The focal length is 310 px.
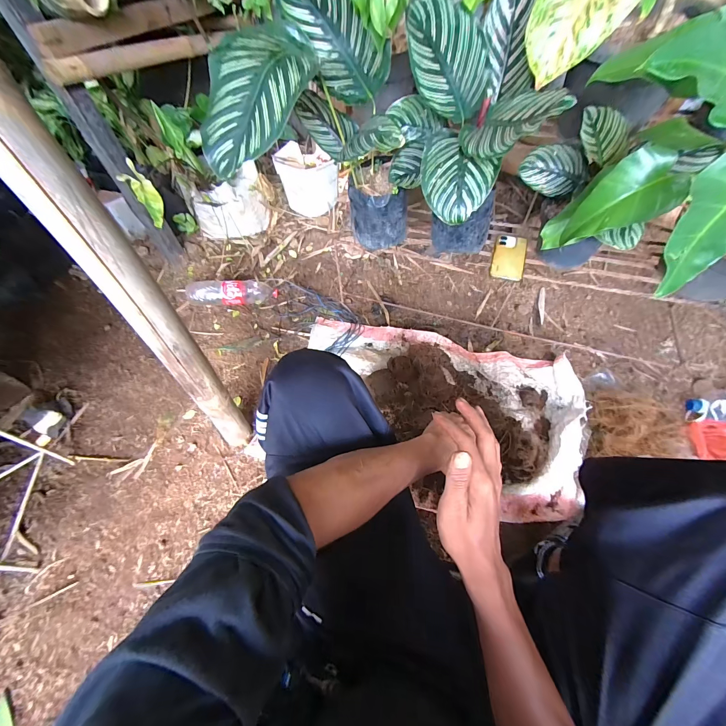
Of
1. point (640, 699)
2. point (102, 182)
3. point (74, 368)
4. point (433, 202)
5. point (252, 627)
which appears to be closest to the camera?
point (252, 627)

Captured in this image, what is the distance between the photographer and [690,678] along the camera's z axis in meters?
0.257

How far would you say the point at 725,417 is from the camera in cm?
80.7

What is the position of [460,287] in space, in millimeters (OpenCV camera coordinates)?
(374, -288, 1185)

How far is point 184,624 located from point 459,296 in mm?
1158

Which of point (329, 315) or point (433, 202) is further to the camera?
point (329, 315)

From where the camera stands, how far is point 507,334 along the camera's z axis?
3.281 feet

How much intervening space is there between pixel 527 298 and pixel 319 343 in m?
0.767

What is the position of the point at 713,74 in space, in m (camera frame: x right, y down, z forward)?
(0.390, -0.321, 0.344)

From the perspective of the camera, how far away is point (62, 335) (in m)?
1.104

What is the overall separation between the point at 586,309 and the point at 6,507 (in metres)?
1.794

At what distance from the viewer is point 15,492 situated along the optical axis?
0.780m

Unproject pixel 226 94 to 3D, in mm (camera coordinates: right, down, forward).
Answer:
(-224, -442, 508)

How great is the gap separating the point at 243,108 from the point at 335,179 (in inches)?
38.62

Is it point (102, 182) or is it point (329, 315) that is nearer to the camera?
point (329, 315)

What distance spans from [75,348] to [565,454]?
5.084 feet

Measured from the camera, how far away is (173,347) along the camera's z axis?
50.9 cm

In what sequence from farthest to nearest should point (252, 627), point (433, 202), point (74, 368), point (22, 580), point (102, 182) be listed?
1. point (102, 182)
2. point (74, 368)
3. point (22, 580)
4. point (433, 202)
5. point (252, 627)

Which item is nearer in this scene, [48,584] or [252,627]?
[252,627]

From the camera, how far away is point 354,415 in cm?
37.9

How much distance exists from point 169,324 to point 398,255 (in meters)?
0.970

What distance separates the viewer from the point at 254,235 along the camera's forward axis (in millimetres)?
1430

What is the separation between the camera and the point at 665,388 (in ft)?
3.004
